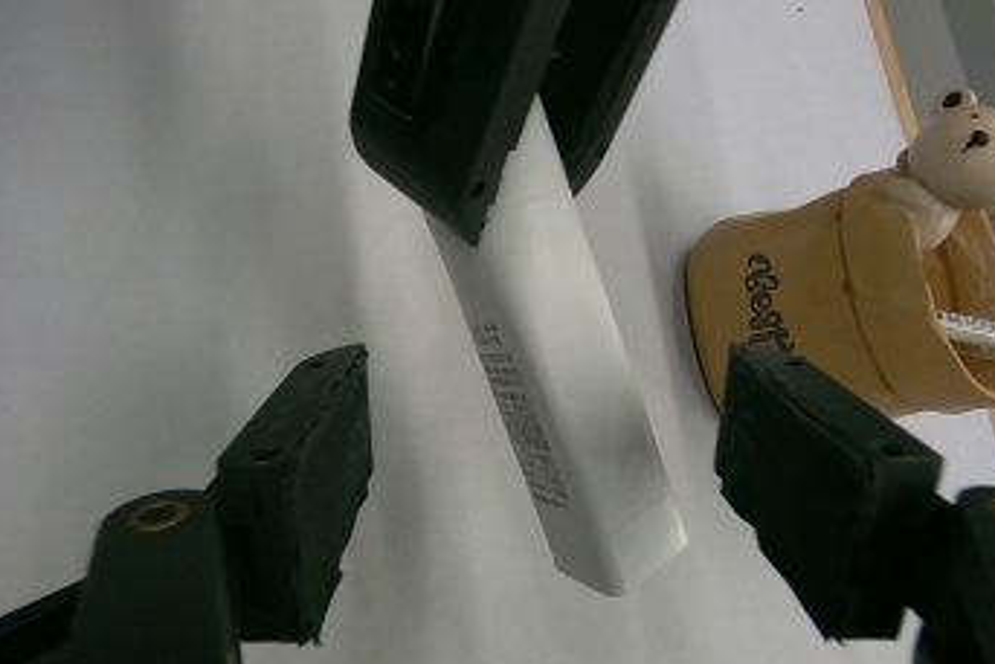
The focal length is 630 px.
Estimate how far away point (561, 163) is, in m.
0.101
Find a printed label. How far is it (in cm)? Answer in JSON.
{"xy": [526, 427], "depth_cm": 10.7}
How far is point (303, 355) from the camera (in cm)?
14.7
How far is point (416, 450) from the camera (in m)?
0.156
